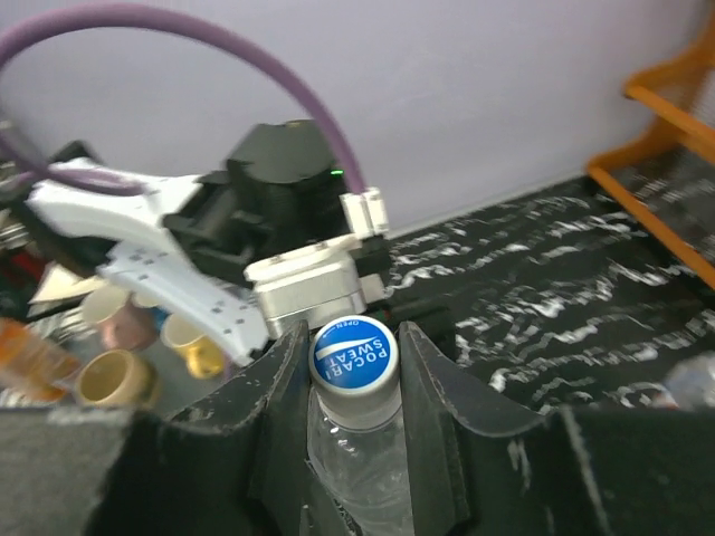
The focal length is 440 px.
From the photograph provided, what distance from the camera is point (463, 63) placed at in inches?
25.81

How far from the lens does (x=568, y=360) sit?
1.881ft

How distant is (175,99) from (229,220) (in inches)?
15.95

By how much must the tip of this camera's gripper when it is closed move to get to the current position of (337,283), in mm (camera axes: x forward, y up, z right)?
(23, 15, -8)

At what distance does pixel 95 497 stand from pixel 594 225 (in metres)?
0.79

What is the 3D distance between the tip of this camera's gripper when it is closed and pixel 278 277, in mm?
46

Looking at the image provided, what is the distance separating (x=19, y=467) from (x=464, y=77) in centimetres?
73.7

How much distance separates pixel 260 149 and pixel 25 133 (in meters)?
0.55

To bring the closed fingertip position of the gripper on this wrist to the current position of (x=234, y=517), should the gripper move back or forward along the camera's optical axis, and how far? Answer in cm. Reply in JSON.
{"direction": "back", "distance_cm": 11.0}

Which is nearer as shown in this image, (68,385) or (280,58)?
(280,58)

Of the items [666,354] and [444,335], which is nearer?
[444,335]

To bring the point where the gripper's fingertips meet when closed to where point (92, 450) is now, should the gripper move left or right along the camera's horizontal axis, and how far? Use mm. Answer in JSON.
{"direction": "left", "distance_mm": 18}

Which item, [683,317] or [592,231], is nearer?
[683,317]

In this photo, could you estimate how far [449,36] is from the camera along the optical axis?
623 mm

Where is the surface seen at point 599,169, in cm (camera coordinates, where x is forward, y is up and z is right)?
(75.0, 17.9, 41.0)

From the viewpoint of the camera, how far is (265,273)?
0.598 ft

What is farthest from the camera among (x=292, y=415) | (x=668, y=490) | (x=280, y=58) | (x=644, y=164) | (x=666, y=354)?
(x=644, y=164)

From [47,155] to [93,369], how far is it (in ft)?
1.04

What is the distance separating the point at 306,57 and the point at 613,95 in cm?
53.3

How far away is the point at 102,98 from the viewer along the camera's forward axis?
1.938ft

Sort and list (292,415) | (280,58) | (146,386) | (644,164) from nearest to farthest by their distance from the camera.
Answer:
1. (292,415)
2. (280,58)
3. (146,386)
4. (644,164)

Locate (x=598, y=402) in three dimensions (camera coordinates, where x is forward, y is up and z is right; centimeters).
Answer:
(53.1, -15.9, 28.9)

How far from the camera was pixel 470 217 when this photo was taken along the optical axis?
781 millimetres

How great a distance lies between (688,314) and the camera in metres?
0.57

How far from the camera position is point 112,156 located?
0.65 meters

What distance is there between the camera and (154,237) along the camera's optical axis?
35.4cm

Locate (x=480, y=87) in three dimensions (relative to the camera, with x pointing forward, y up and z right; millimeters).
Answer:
(690, 294, 189)
